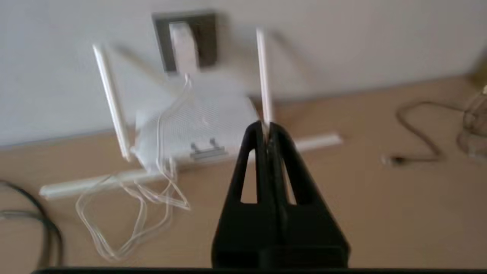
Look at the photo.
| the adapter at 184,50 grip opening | 3 cm |
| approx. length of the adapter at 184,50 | 7 cm |
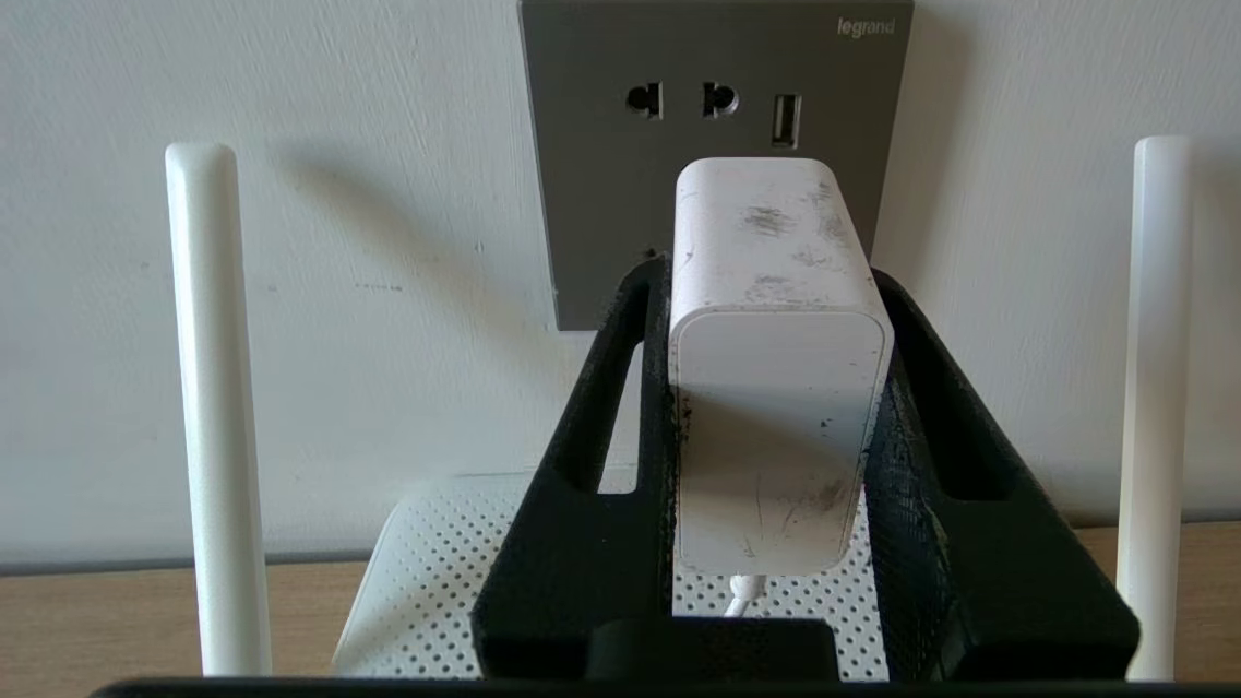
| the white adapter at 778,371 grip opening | 3 cm |
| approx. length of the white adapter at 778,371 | 7 cm |
